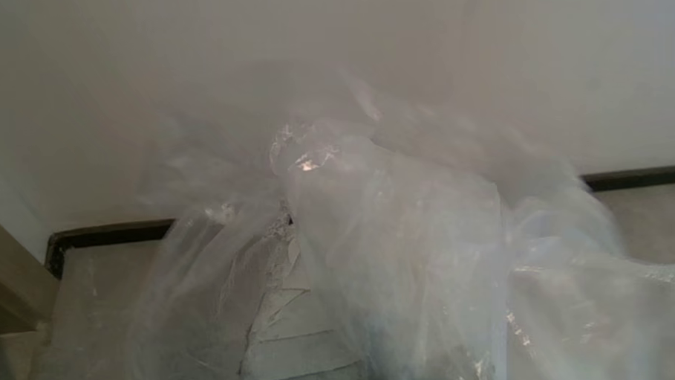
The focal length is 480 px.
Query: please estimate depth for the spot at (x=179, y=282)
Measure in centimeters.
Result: 78.1 centimeters
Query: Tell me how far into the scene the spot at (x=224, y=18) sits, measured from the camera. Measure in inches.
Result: 20.8 inches
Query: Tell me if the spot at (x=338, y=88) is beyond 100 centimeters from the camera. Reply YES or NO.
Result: NO
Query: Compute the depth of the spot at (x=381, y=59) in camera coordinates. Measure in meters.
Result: 0.614 meters
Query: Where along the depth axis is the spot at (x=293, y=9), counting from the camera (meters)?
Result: 0.536 meters
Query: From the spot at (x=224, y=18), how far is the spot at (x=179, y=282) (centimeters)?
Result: 44.7 centimeters
